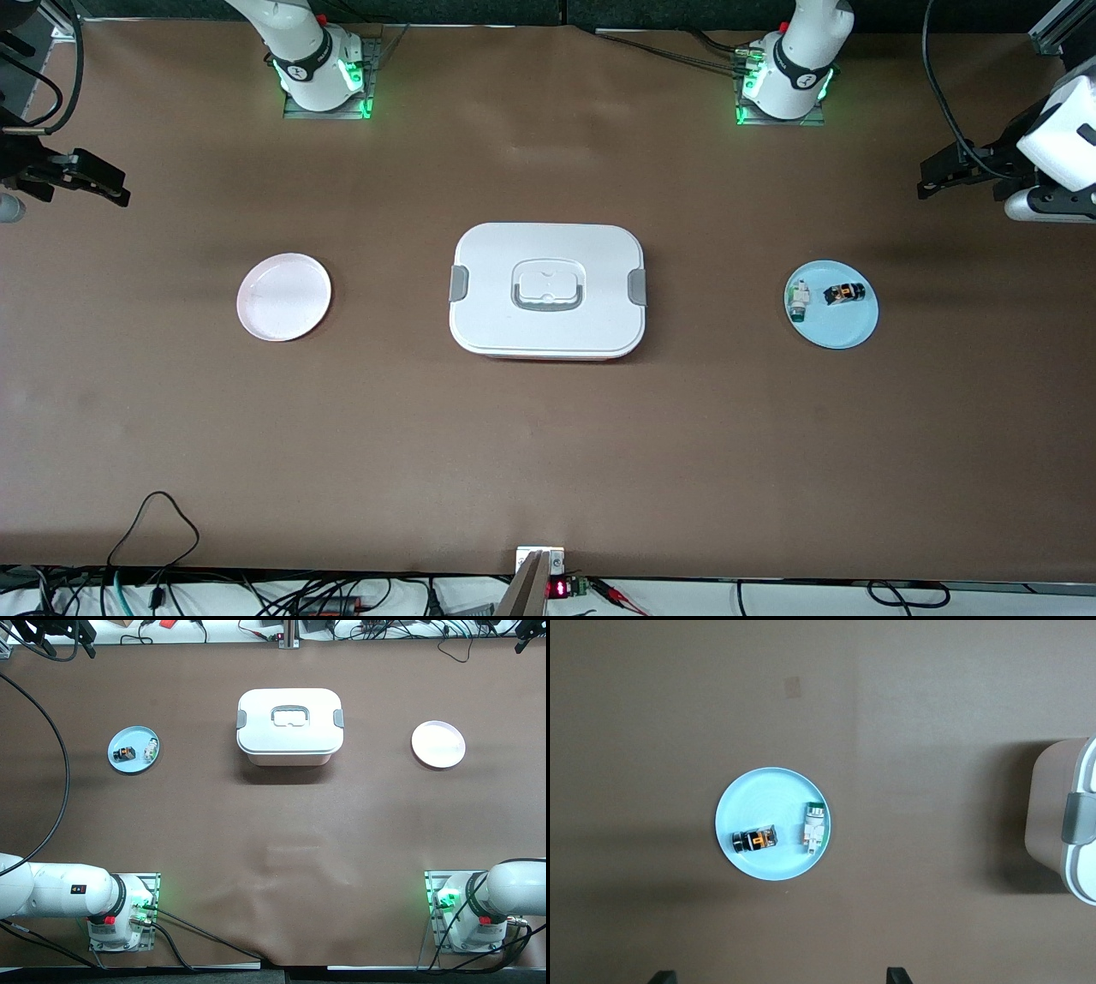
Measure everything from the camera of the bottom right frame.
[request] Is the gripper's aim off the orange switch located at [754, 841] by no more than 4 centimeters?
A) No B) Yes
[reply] A)
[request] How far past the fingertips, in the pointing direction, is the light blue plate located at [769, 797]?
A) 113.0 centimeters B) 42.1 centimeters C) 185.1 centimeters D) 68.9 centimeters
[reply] B)
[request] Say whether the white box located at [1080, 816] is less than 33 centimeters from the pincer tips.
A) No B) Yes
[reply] A)
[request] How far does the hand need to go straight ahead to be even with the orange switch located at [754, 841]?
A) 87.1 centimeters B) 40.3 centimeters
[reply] B)
